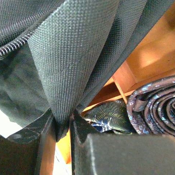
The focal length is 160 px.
Could you tell me how far to the left or right the leaf-patterned roll at pixel (109, 115) is from the fingers?
Right by 50 mm
How far forward until the jaws are level with the leaf-patterned roll at pixel (109, 115)?
5 mm
